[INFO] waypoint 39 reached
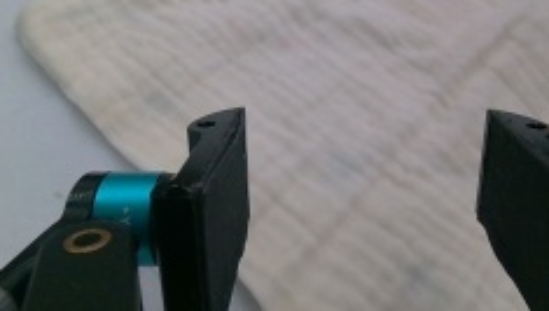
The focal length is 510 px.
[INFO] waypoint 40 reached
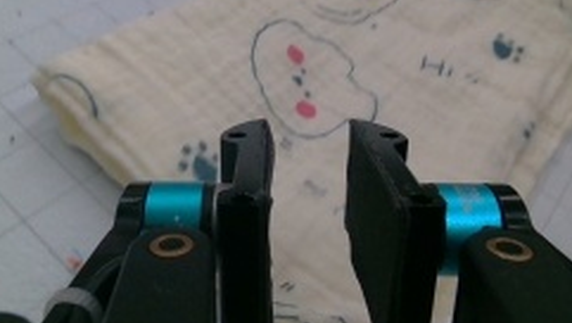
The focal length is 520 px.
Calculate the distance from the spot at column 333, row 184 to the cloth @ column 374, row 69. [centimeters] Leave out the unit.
7
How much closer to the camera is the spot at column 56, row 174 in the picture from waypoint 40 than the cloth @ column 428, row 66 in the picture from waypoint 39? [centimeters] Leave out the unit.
6
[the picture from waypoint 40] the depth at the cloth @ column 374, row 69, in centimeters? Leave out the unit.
23
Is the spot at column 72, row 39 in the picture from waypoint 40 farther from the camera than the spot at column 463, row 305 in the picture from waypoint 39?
yes
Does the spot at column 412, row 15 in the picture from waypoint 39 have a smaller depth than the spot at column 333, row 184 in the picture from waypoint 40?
no
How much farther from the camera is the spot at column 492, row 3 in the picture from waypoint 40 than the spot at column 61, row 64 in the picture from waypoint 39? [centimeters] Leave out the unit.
8
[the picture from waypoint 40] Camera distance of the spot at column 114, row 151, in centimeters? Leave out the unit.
16
